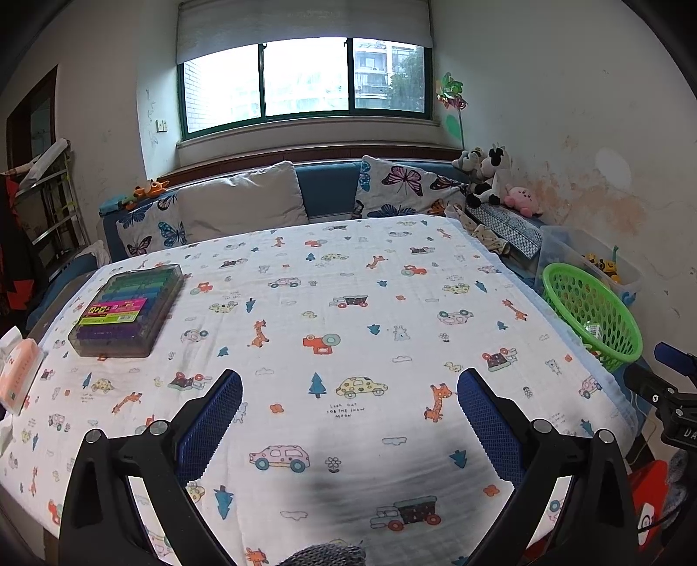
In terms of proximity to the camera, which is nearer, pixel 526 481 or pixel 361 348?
pixel 526 481

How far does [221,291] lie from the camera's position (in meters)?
0.419

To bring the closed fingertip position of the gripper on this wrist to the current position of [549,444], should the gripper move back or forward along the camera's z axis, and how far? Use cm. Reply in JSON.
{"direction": "back", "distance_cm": 7.7}

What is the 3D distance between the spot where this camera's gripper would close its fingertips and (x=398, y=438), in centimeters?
13.6

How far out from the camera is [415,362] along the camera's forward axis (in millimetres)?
290

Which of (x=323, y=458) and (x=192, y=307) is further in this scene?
(x=192, y=307)

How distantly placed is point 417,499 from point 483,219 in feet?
4.506

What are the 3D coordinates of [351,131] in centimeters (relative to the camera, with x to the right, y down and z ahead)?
(2.8, -121.7, 171.0)

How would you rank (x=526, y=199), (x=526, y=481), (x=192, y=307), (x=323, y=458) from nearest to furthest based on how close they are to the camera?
(x=526, y=481)
(x=323, y=458)
(x=192, y=307)
(x=526, y=199)

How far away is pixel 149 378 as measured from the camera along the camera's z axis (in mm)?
265

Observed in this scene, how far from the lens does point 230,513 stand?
0.152 metres

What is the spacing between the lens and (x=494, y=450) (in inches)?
2.76

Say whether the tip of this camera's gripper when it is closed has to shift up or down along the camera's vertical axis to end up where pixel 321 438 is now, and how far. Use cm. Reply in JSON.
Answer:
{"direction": "down", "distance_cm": 9.5}

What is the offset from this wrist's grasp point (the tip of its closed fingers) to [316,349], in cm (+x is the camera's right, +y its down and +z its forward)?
(-3.6, 2.8, 18.1)

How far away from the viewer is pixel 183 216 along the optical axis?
3.463 feet

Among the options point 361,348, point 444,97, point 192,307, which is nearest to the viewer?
point 361,348

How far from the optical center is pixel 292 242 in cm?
55.9

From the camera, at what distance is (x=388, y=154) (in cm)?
149.5

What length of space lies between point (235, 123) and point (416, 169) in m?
1.443

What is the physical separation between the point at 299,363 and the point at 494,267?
1.279 feet

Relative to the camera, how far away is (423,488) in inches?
6.88

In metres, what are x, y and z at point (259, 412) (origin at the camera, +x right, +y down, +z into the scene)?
(-0.088, 0.117, 0.241)

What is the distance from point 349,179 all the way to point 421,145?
0.813 metres

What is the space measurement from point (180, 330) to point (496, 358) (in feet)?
1.429

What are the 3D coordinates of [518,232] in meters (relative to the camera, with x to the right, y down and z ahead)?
(0.777, -0.290, 1.020)

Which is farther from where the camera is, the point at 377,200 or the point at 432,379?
the point at 377,200

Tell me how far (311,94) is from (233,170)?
927mm
